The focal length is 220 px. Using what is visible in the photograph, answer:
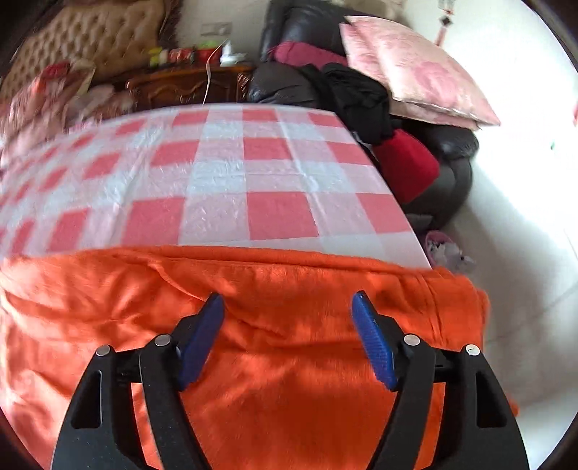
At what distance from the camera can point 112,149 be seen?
0.23m

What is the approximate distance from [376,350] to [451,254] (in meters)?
0.86

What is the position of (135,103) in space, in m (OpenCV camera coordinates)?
(-0.698, -0.613, 0.683)

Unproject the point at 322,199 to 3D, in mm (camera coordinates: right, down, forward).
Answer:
(32, -40, 218)

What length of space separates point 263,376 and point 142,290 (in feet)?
0.28

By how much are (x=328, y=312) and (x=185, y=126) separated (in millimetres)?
318

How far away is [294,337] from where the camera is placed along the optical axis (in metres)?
0.12

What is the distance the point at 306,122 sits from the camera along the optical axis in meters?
0.33

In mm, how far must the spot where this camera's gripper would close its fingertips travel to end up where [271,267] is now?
24

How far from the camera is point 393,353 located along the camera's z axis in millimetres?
66

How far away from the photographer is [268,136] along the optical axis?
0.925ft

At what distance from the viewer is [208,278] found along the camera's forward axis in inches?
4.92

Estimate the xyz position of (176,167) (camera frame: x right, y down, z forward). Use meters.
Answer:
(-0.128, -0.081, 0.218)

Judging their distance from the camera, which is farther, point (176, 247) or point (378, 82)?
point (378, 82)

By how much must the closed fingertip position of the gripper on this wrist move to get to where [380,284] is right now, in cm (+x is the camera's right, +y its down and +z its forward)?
(5.6, -0.8, 0.3)

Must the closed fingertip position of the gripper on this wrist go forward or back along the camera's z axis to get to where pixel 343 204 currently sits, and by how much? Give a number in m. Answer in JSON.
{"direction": "forward", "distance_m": 0.090}

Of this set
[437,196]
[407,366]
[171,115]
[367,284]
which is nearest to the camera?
[407,366]

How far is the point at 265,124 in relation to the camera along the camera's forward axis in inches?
12.04

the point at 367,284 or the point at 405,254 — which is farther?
the point at 405,254

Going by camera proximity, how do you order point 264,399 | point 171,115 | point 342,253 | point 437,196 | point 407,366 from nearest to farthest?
point 407,366, point 264,399, point 342,253, point 171,115, point 437,196

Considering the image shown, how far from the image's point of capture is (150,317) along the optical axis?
106 mm

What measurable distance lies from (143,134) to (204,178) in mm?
175

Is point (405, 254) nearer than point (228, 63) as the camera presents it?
Yes

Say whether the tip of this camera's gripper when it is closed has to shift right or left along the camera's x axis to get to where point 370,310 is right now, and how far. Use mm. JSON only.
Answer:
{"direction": "right", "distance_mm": 35}

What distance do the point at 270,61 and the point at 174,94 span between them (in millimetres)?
436

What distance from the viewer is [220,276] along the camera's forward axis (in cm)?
12.8

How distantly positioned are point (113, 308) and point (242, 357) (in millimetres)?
87
